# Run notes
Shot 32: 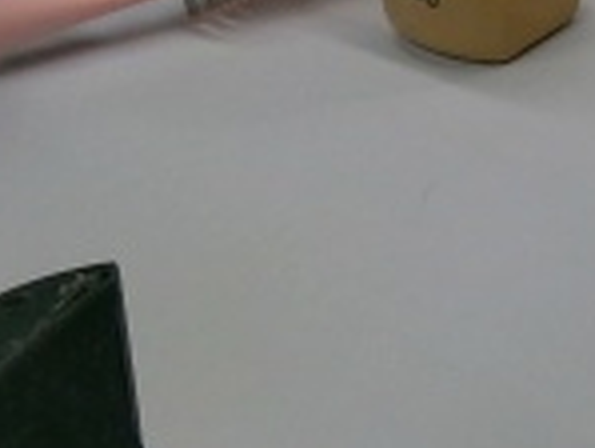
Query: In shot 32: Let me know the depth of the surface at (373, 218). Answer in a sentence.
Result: The range from the camera to the surface at (373, 218) is 27.5 centimetres.
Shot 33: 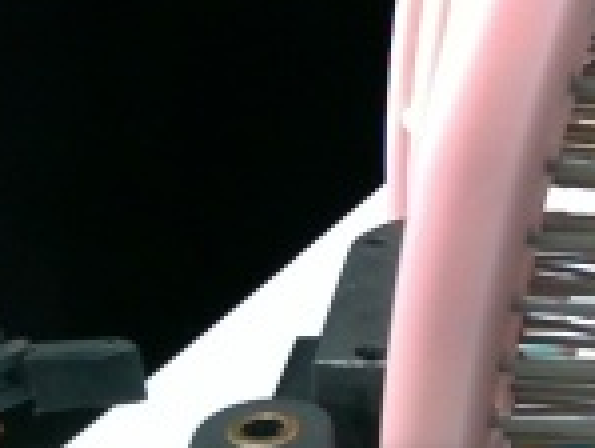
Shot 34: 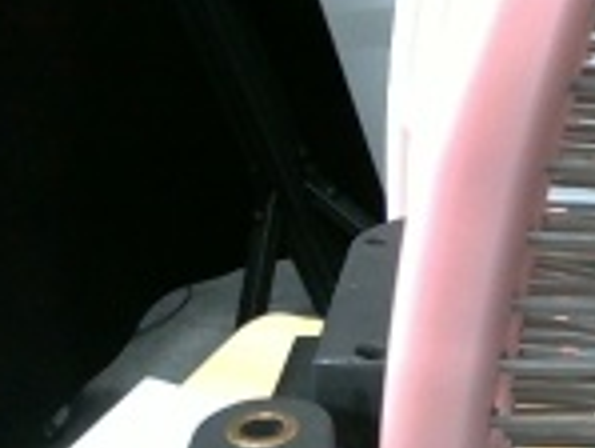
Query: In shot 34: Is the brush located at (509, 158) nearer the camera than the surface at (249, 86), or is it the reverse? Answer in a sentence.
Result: Of the surface at (249, 86) and the brush located at (509, 158), the one nearer the lens is the brush located at (509, 158).
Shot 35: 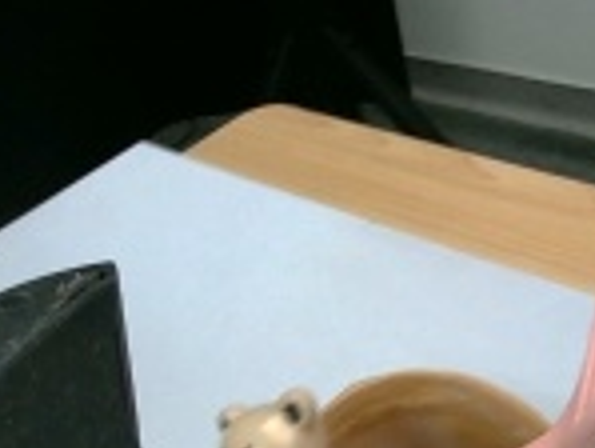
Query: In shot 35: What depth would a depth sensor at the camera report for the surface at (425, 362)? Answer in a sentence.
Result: Relative to the camera, the surface at (425, 362) sits at a depth of 35.4 centimetres.
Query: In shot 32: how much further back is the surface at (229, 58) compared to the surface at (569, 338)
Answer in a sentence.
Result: The surface at (229, 58) is more remote from the camera than the surface at (569, 338) by 19.2 centimetres.
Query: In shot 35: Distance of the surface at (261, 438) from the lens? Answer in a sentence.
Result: The estimated depth of the surface at (261, 438) from the camera is 20.6 centimetres.
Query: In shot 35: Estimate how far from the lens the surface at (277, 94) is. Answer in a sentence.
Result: From the lens, the surface at (277, 94) is about 159.8 centimetres away.
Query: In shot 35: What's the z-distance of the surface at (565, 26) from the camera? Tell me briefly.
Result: The surface at (565, 26) is at a depth of 148.7 centimetres.
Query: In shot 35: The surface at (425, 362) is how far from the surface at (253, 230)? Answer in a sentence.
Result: The distance separating the surface at (253, 230) and the surface at (425, 362) is roughly 14.7 centimetres.
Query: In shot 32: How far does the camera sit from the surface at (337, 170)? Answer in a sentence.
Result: The picture puts the surface at (337, 170) at a depth of 30.4 centimetres.
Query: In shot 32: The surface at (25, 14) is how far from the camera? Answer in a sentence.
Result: The surface at (25, 14) lies at roughly 44.3 centimetres from the camera.
